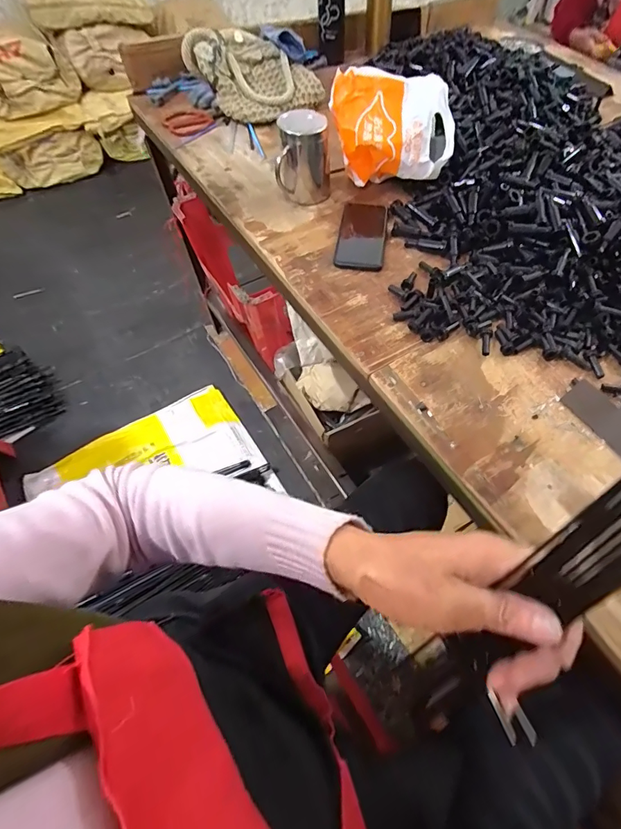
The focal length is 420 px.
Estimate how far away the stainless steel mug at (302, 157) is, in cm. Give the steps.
Endpoints: (302, 109), (302, 205)
Real size: about 15.9 cm
Size in pixels = 205 - 109 = 96 px
Distance = focal length * real size / size in pixels = 420 * 15.9 / 96 = 69.6 cm
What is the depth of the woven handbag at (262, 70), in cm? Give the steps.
Endpoints: (195, 28), (306, 108)
Real size: about 28.9 cm
Size in pixels = sqrt((306 - 195)^2 + (108 - 28)^2) = 137 px
Distance = focal length * real size / size in pixels = 420 * 28.9 / 137 = 88.6 cm
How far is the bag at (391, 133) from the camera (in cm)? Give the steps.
Endpoints: (334, 123), (454, 123)
Real size: about 20.2 cm
Size in pixels = 454 - 334 = 120 px
Distance = focal length * real size / size in pixels = 420 * 20.2 / 120 = 70.7 cm
